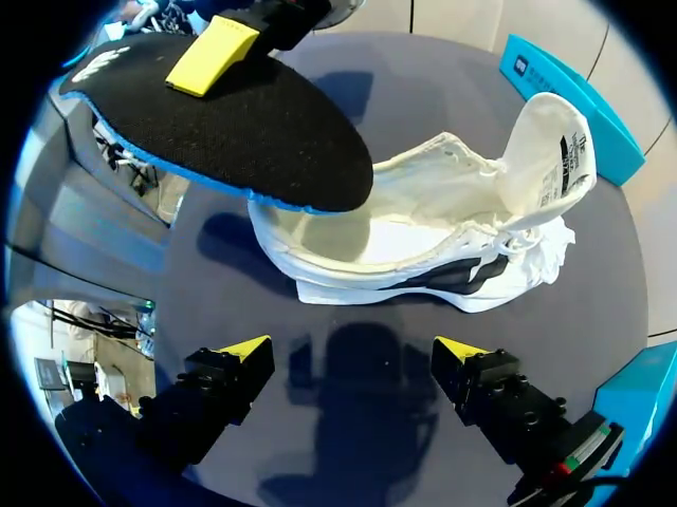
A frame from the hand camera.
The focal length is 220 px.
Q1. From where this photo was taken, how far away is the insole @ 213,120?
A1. 0.055 metres

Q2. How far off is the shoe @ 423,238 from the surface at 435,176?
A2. 0.062 metres

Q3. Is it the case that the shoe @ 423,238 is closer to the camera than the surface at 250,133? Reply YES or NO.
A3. NO

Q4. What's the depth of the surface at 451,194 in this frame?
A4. 0.151 metres

